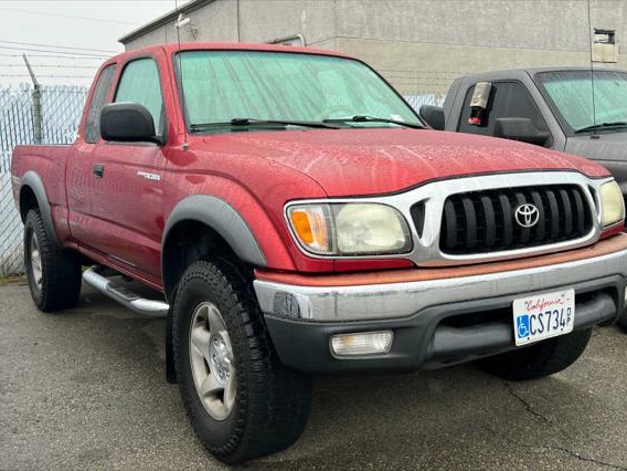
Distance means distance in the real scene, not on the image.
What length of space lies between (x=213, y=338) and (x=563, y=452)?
5.13ft

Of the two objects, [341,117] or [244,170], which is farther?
[341,117]

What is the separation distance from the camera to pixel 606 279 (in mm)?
2759

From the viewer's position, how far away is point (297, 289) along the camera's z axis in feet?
7.59

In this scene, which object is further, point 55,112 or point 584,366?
point 55,112

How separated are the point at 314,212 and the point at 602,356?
2.60 meters

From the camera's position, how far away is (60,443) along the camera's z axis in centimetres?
309

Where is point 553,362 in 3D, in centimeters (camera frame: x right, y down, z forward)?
(122, 64, 350)

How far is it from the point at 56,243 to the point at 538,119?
353cm

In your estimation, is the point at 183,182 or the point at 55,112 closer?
the point at 183,182

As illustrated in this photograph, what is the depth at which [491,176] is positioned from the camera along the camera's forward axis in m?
2.58

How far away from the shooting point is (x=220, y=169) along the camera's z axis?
9.28 ft

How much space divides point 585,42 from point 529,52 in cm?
222

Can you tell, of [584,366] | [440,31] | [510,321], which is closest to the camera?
[510,321]

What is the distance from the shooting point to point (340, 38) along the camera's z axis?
1580cm

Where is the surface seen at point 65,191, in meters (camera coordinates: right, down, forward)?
(-1.63, -0.29, 4.60)

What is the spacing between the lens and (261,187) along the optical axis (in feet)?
8.35

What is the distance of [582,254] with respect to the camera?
2754mm

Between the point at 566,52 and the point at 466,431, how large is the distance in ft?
63.6

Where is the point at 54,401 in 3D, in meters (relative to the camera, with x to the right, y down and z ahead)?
(-1.32, 0.85, 3.57)

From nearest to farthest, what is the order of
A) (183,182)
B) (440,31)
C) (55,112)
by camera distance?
(183,182) < (55,112) < (440,31)

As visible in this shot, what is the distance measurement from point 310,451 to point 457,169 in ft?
4.46

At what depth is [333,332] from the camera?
89.5 inches
